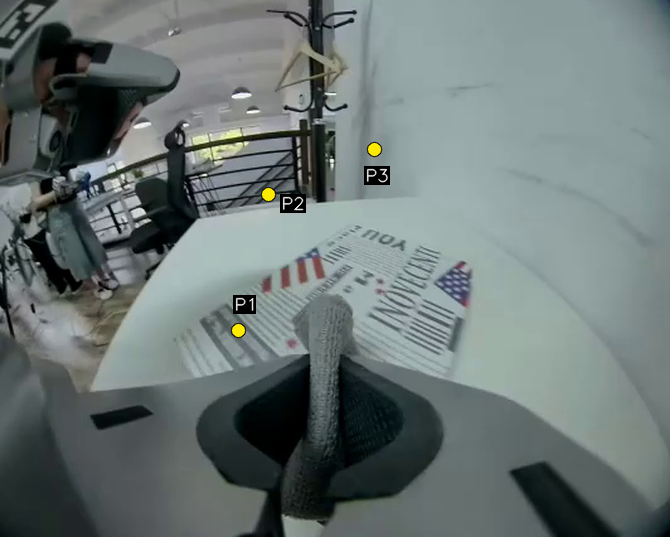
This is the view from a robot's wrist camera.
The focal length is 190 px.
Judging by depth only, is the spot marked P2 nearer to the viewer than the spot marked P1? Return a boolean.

False

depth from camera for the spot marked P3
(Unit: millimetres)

Approximately 696 mm.

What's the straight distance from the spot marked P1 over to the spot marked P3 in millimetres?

810 mm or so.

